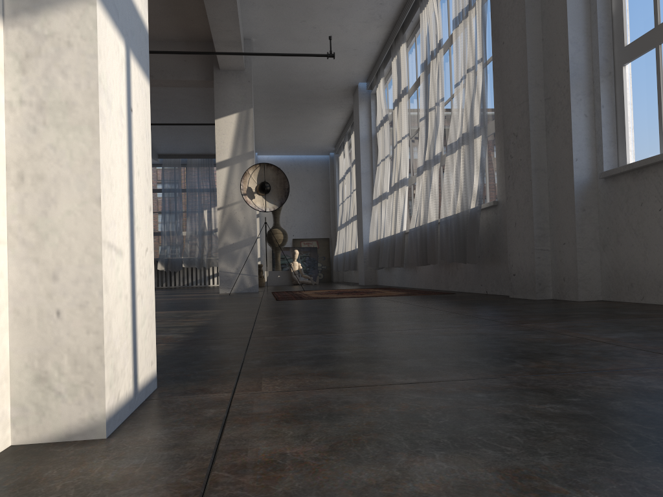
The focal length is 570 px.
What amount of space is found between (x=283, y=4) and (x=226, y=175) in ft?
8.55

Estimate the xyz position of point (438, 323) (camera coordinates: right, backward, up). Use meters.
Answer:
(0.38, -2.62, -0.28)

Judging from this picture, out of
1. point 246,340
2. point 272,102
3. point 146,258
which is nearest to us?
point 146,258

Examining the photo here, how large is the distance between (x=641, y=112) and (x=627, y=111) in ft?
0.52

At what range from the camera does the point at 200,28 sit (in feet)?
28.0

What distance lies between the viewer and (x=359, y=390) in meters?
1.17

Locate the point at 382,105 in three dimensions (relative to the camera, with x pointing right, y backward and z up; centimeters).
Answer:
(46, -1004, 272)

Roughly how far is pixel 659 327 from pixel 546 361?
3.08ft

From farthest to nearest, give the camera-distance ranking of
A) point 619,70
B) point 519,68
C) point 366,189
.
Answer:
point 366,189
point 519,68
point 619,70

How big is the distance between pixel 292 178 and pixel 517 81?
13.9 meters

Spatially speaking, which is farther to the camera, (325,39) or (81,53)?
(325,39)

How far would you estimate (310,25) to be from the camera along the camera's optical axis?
857 centimetres

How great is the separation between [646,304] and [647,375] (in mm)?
2424

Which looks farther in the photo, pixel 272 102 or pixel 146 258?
pixel 272 102

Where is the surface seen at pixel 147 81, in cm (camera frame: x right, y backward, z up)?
(-46, -127, 40)

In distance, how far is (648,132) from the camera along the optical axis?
3590 millimetres

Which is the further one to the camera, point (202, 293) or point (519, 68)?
point (202, 293)

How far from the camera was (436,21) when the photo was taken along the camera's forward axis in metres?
7.05

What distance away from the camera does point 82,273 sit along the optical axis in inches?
34.5

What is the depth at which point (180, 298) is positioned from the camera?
7.29m

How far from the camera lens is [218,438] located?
0.86m

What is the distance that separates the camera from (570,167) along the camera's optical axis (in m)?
3.98

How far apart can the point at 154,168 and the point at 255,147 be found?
3310 millimetres
